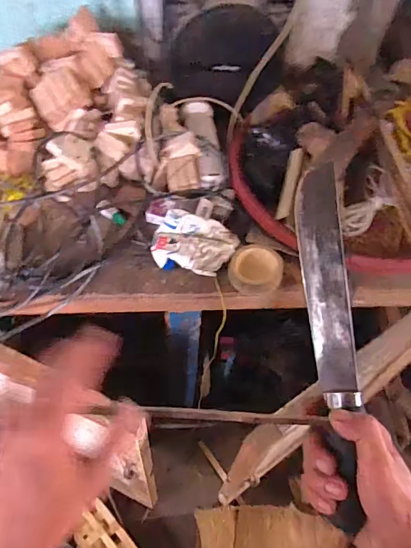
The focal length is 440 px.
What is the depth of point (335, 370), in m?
0.37
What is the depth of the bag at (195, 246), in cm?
73.0
